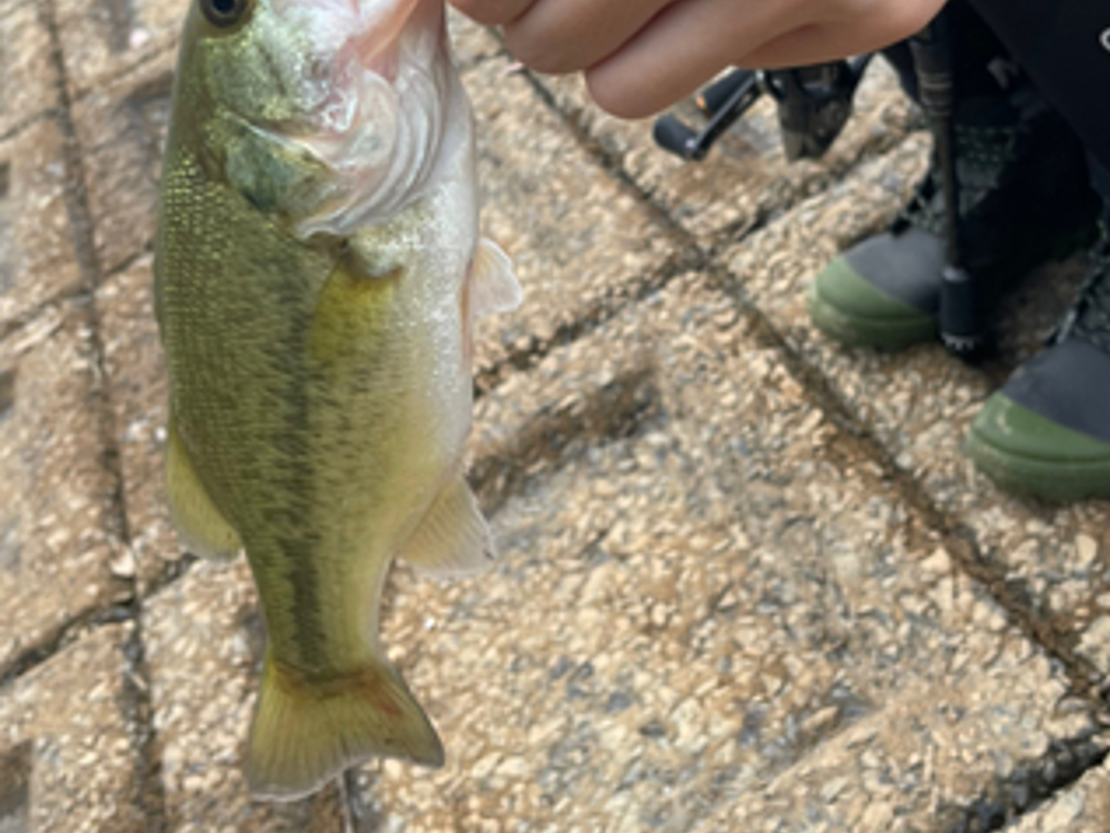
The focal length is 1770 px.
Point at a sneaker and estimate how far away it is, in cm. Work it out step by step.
Location: (996, 229)
Opposite edges: (831, 337), (1076, 138)
Apparent size = √((1076 − 831)² + (337 − 138)²) = 316 px
Physical size ≈ 19.0 cm
Depth = focal length × physical size / apparent size = 1770 × 19.0 / 316 = 106.4 cm
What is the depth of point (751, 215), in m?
1.208
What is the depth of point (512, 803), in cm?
94.9
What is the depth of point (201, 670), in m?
1.073
